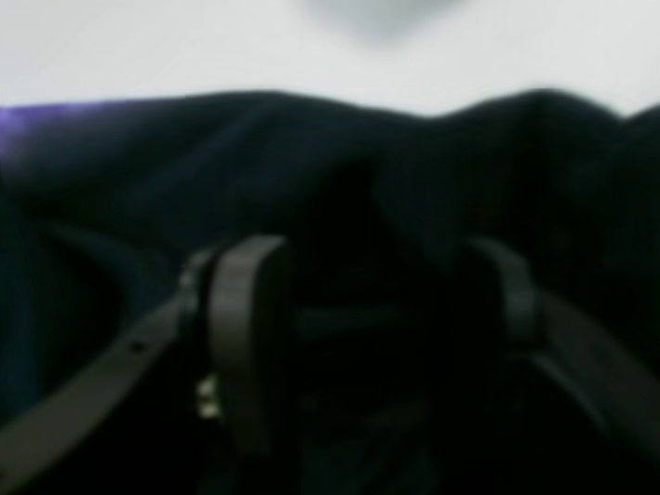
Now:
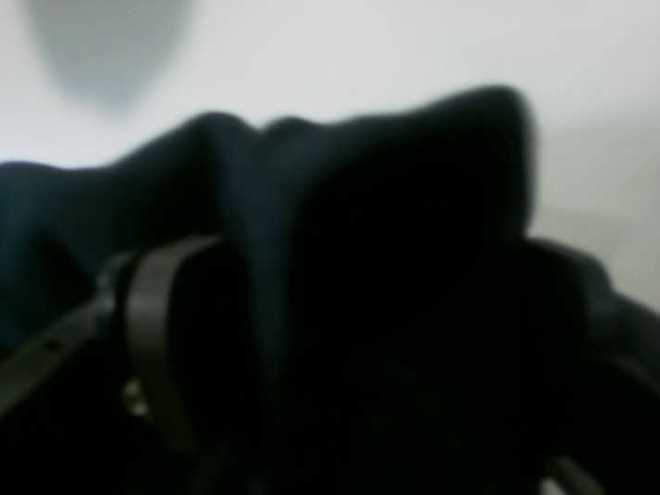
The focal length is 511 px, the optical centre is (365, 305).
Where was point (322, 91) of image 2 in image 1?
[619, 56]
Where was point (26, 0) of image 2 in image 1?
out of view
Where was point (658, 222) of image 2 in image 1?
out of view
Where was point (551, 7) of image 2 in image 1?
out of view
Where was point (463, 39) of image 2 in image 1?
out of view
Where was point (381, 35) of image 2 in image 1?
out of view
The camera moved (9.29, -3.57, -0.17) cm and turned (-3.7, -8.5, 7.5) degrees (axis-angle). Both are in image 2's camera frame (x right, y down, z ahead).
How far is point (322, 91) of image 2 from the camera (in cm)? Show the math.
In image 1: (619, 56)
Lens distortion: small
Without the rotation = (619, 56) rotated by (3.7, 8.5, -7.5) degrees = (691, -52)
Parallax in x = 691 - 322 = 369 px
Pixels from centre = 691 - 365 = 326 px
Depth = (focal length × move right - pixels from centre × move ahead) / parallax = (511 × 9.29 - 326 × (-0.17)) / 369 = (4747.19 - (-55.42)) / 369 = 4802.61 / 369 = 13.0 cm
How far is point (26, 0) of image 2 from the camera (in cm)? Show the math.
In image 1: out of view, so can't triangulate
Depth by eye ≈ 16.2 cm
